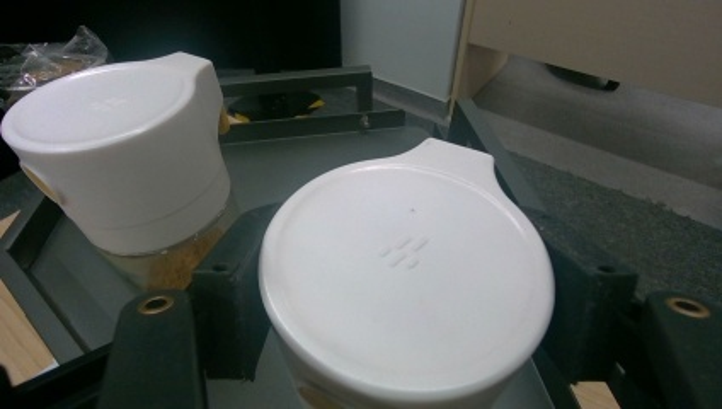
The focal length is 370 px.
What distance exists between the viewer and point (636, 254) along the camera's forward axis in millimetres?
1125

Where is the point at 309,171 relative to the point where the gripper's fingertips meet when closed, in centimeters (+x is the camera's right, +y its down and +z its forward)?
(-5.2, -3.5, 19.9)

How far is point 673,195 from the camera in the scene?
127.8cm

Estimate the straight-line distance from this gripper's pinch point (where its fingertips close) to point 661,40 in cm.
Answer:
134.4

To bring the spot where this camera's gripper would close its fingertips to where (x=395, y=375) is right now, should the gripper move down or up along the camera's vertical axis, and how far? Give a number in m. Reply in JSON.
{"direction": "down", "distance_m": 0.020}

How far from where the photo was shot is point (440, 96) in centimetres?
155.0

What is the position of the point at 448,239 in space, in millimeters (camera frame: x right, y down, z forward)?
(18, 7, 77)

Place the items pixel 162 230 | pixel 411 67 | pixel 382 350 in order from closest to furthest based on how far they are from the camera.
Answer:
pixel 382 350
pixel 162 230
pixel 411 67

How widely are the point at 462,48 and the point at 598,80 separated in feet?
2.840

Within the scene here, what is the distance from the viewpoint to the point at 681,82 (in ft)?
3.574

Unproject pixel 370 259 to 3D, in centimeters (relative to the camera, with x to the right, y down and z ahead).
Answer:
(0.2, 1.1, 7.2)

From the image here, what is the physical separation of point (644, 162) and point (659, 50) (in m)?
0.486

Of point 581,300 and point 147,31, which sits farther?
point 147,31

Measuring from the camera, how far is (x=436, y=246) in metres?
0.076

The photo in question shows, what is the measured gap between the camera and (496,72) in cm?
184.9

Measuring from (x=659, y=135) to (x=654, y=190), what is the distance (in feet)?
1.155

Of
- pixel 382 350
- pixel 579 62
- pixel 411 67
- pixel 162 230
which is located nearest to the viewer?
pixel 382 350

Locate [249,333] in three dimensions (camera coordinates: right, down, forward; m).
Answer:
(-0.022, 0.025, 0.073)

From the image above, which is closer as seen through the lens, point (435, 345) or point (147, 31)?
point (435, 345)

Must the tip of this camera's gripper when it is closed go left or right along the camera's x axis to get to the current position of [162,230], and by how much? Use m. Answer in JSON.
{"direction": "left", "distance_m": 0.074}

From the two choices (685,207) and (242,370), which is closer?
(242,370)

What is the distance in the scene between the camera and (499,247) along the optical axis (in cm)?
7.7

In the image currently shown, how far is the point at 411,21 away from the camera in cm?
140.0

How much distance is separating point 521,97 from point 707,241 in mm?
904

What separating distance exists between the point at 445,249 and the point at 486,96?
6.067ft

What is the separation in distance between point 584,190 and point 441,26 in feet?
2.571

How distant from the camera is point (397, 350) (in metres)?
0.060
